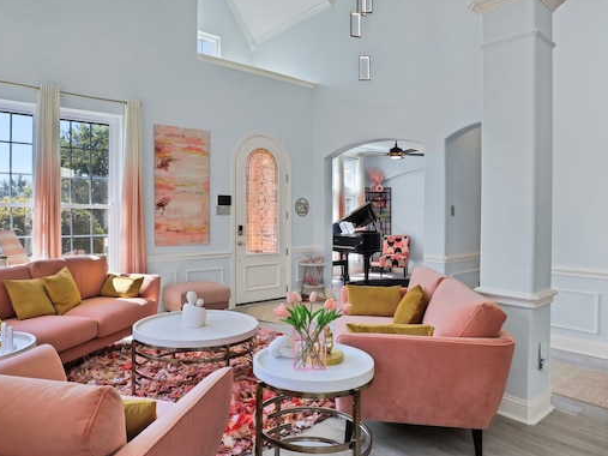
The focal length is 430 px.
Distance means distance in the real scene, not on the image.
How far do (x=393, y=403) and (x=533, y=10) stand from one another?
268 cm

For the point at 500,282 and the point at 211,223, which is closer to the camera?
the point at 500,282

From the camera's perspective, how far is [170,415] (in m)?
1.35

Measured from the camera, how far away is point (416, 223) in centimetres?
1072

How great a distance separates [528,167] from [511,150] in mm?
167

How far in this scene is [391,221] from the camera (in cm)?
1117

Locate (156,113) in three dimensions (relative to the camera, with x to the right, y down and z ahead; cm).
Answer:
(-184, -143, 525)

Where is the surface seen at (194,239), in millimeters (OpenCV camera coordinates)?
(-1448, 150, 5621)

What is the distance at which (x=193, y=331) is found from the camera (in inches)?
126

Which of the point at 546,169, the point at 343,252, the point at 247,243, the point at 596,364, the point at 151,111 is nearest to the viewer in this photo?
the point at 546,169

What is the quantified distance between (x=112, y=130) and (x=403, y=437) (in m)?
4.42

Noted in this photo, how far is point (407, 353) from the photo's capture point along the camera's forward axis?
241cm

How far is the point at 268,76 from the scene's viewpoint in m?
6.36

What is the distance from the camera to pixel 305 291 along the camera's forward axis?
6821 mm

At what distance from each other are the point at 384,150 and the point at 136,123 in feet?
22.2

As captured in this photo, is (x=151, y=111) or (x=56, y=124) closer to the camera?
(x=56, y=124)

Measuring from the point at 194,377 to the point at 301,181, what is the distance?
156 inches

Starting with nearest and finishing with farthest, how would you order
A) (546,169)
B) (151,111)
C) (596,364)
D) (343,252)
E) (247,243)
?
(546,169) → (596,364) → (151,111) → (247,243) → (343,252)

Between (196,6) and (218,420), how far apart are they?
219 inches

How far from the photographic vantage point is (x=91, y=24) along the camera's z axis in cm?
469

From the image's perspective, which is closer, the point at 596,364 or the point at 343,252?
the point at 596,364

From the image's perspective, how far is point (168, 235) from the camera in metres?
5.37

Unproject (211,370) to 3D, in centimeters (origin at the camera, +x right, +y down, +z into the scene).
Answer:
(-81, 123, 372)
